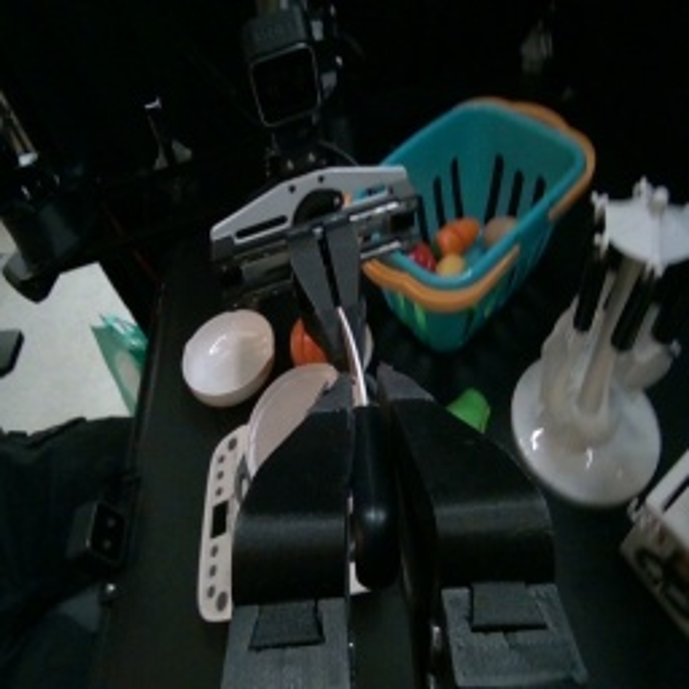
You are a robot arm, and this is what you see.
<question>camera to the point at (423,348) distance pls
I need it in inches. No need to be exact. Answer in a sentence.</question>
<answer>Relative to the camera, the point at (423,348) sits at a depth of 19 in.</answer>
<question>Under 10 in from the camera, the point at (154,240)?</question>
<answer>no</answer>
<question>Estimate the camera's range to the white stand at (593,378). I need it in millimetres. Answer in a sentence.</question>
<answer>Looking through the camera, the white stand at (593,378) is about 341 mm away.</answer>
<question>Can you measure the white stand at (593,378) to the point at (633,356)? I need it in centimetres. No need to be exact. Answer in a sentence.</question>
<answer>The segment joining the white stand at (593,378) and the point at (633,356) has a length of 3 cm.</answer>
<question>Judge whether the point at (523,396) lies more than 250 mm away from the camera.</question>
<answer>yes</answer>
